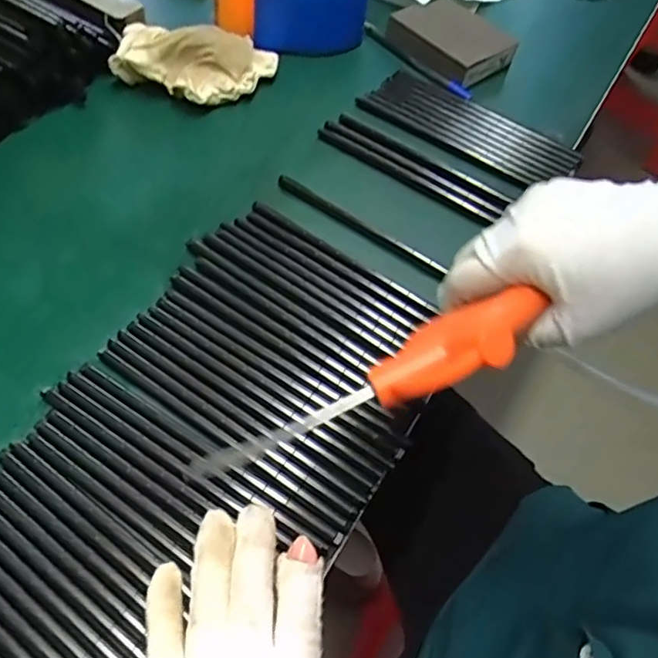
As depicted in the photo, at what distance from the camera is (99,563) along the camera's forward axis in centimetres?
27.1

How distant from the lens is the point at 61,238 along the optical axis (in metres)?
0.388

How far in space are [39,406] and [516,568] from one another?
30.1cm

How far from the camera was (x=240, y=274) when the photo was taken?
0.376 metres

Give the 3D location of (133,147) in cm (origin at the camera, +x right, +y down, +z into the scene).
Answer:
(-16.0, -14.8, 45.3)

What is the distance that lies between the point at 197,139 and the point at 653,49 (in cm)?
234.7

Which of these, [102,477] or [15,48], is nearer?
[102,477]

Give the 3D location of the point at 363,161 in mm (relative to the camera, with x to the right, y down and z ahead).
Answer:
(27, -134, 459)

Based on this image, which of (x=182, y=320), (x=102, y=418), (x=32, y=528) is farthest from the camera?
(x=182, y=320)

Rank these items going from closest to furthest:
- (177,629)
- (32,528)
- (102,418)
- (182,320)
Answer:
(177,629) → (32,528) → (102,418) → (182,320)

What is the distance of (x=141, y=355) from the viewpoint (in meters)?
0.334

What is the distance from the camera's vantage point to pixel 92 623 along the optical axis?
25.8 centimetres

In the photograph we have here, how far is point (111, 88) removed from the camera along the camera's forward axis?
0.470 metres

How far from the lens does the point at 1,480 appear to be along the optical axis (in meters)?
0.288

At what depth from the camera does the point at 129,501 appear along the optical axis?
0.946ft

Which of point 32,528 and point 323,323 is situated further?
point 323,323

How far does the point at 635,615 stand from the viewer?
0.767ft

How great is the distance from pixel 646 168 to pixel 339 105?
179.6 centimetres

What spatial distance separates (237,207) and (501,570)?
0.996 feet

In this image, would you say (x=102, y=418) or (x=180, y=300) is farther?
(x=180, y=300)

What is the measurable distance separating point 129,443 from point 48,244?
0.167 meters

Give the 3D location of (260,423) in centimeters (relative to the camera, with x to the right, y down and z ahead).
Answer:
(-3.9, 5.3, 31.8)

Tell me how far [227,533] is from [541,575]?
177 millimetres
